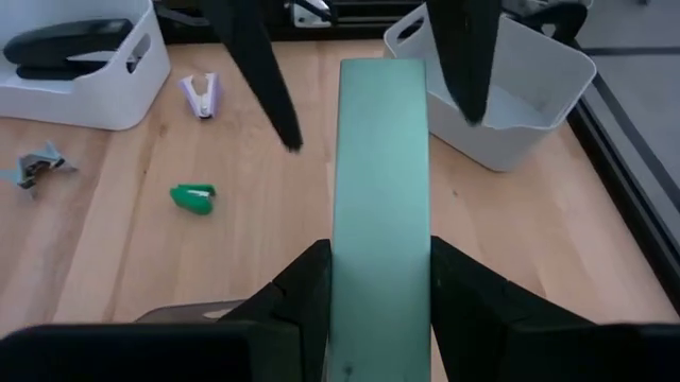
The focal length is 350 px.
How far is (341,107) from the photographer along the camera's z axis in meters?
0.10

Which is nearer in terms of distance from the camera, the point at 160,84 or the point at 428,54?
the point at 160,84

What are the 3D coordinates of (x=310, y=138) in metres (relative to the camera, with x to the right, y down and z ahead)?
(-0.035, -0.063, 0.389)

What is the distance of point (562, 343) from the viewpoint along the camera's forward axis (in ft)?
0.15

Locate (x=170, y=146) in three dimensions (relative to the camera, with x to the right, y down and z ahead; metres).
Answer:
(-0.187, -0.051, 0.374)

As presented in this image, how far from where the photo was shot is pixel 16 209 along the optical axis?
1.071 ft

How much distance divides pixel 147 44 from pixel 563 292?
491 millimetres

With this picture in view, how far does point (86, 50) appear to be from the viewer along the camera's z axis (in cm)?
37.9

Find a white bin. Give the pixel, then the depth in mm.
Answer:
(499, 96), 434 mm

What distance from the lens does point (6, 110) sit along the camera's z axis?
1.211 ft

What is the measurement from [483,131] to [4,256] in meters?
0.46

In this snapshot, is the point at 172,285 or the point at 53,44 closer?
the point at 172,285

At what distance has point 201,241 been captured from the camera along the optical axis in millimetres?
319

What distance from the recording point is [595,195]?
1.197ft

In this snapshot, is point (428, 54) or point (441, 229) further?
point (428, 54)

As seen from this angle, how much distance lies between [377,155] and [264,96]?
0.04 meters

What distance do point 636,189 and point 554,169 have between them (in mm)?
78

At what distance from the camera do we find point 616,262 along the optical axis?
0.32 metres
